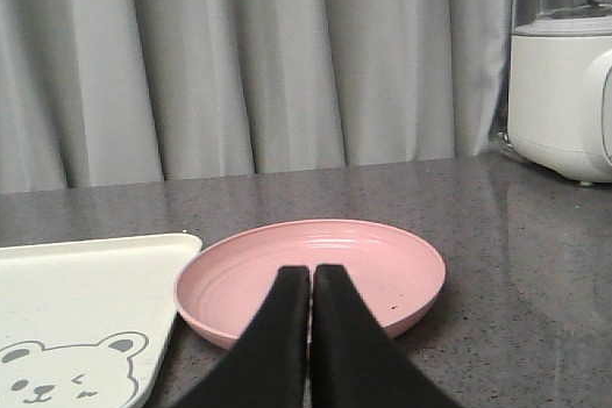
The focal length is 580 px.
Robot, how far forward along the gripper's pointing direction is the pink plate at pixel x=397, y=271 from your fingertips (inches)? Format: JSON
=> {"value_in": 11.4}
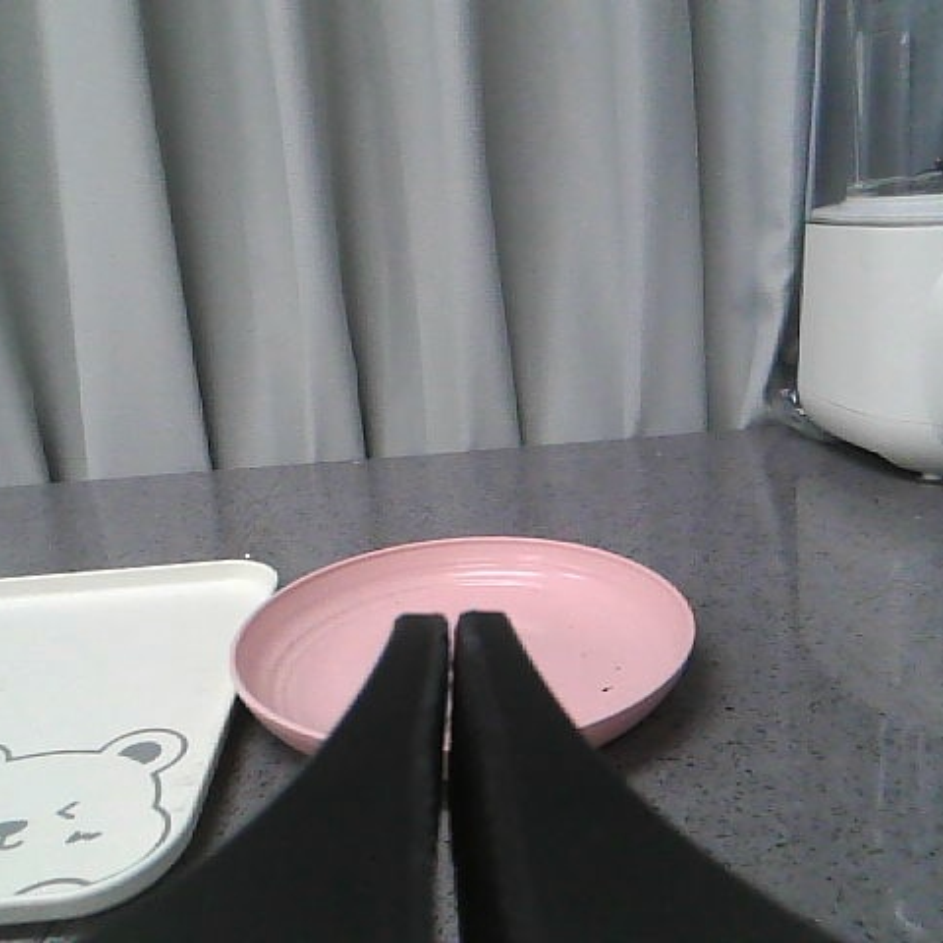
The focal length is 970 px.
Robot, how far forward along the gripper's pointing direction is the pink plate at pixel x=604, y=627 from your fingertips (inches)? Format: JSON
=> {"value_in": 11.3}
